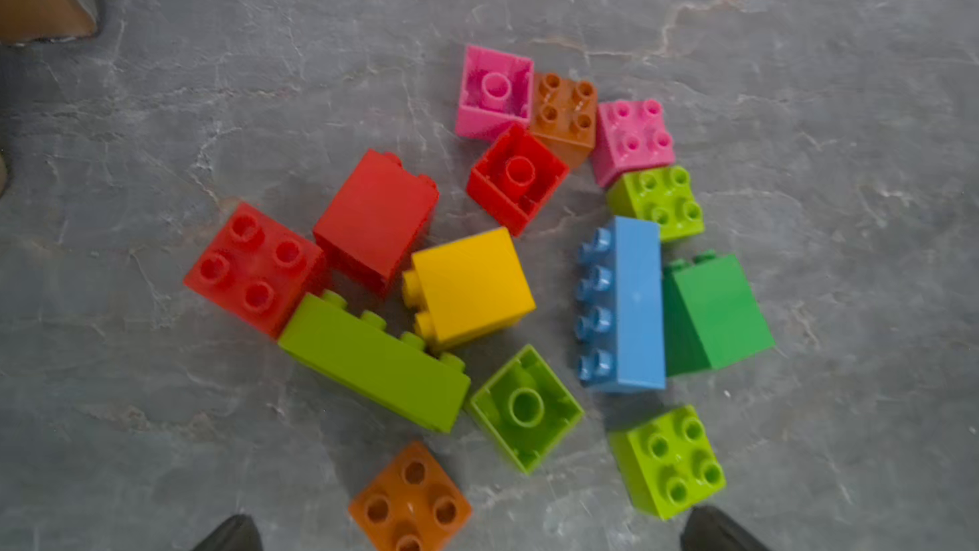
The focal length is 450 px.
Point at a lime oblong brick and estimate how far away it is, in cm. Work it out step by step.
Position in the image: (665, 457)
Edge pixels: (624, 481), (712, 449)
Size in the image = sqrt((712 - 624)^2 + (481 - 449)^2) = 94 px
Actual size: about 3.6 cm
Distance = focal length * actual size / size in the image = 450 * 3.6 / 94 = 17.2 cm
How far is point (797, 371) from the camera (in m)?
0.217
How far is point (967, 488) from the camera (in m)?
0.216
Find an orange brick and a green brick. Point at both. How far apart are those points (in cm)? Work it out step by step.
Orange brick: at (411, 510), depth: about 15.3 cm
Green brick: at (344, 345), depth: about 15.1 cm
Offset in the image plane: about 5.7 cm
Depth offset = 15.3 - 15.1 = 0.2 cm
Distance = sqrt(offset in the image plane^2 + depth offset^2) = sqrt(5.7^2 + 0.2^2) = 5.7 cm
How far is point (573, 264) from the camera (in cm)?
21.2
